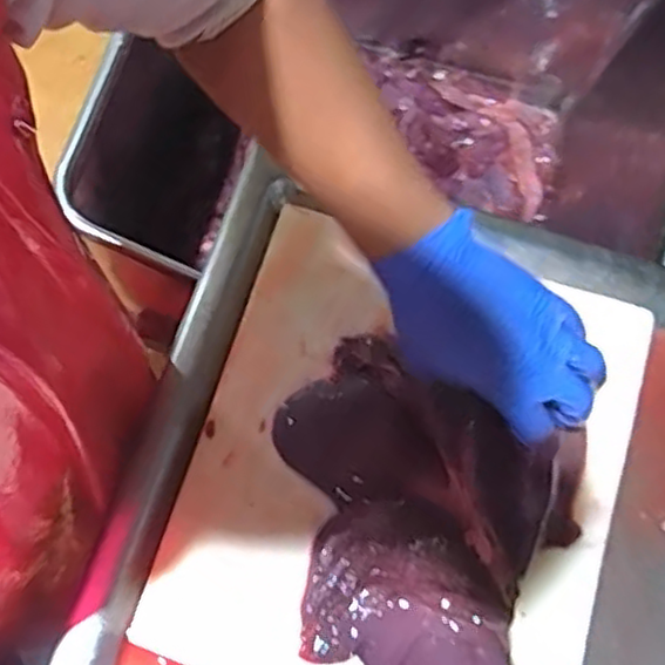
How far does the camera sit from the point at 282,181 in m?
0.65

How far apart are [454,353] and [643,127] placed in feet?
3.80

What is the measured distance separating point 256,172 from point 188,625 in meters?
0.36

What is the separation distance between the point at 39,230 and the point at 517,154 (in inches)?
49.12

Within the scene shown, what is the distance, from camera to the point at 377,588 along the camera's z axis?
55.0cm

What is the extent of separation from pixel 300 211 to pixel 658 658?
16.91 inches

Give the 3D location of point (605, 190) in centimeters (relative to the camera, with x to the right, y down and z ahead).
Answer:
(47.6, -25.6, 157.2)

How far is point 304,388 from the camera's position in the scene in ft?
2.04

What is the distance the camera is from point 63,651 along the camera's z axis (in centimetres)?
52.3

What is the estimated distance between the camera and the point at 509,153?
4.730 feet

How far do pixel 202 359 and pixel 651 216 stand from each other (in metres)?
1.15

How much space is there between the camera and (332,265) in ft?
2.14

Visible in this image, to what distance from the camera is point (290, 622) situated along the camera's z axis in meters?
0.55

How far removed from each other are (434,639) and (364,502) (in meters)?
0.10

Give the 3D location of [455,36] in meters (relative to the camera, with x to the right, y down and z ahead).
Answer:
(0.191, -0.503, 1.425)

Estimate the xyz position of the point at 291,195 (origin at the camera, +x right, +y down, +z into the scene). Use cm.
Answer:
(-4.0, -11.2, 65.1)

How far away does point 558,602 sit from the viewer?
1.929 ft

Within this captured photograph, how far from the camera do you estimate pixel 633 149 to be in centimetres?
152.9
